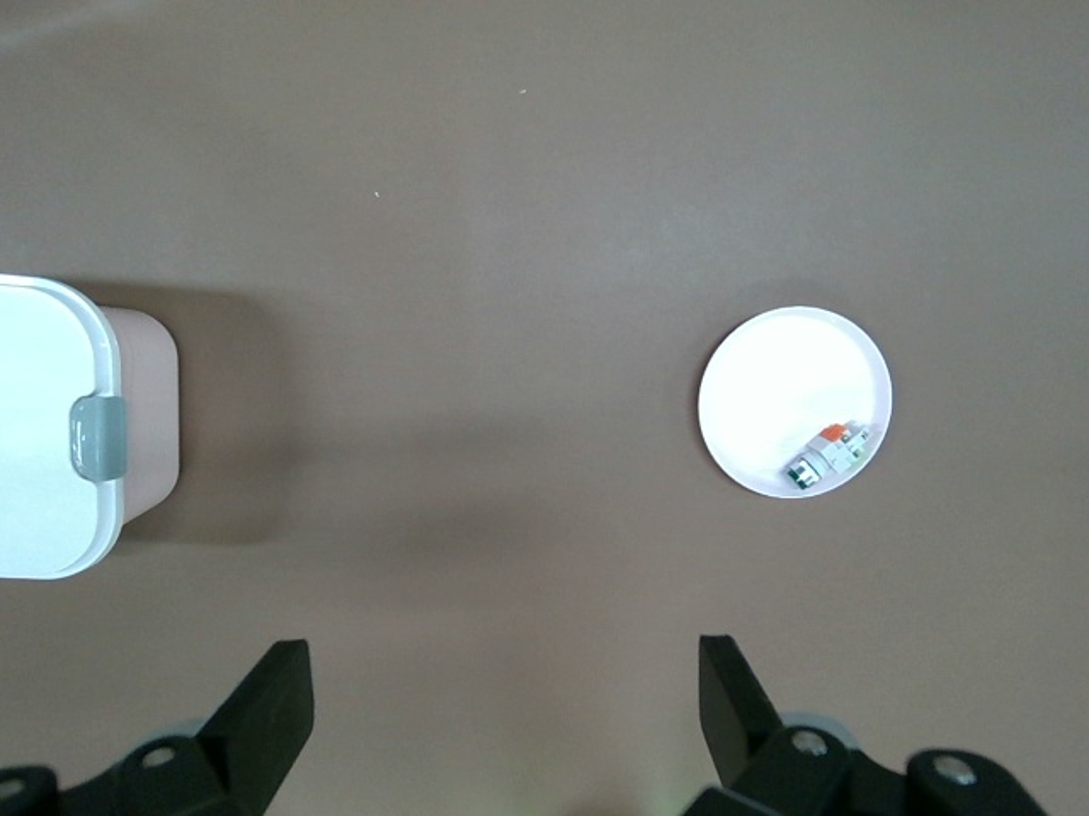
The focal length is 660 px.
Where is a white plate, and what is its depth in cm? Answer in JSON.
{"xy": [795, 373], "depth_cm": 63.7}
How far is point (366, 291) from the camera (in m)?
0.637
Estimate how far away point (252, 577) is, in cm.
67.7
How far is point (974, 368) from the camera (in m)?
0.637
